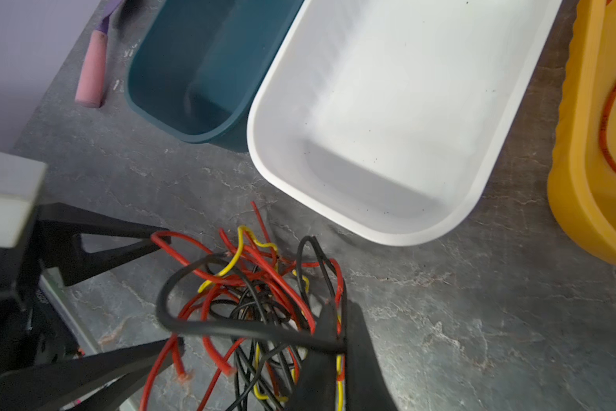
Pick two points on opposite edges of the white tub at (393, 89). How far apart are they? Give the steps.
True size ≈ 16.5 cm
Edges: (297, 14), (517, 108)
Size in the image = √((517 - 297)² + (108 - 14)²) = 239 px
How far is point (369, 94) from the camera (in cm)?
24.1
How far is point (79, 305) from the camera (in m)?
0.296
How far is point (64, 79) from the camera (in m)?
0.433
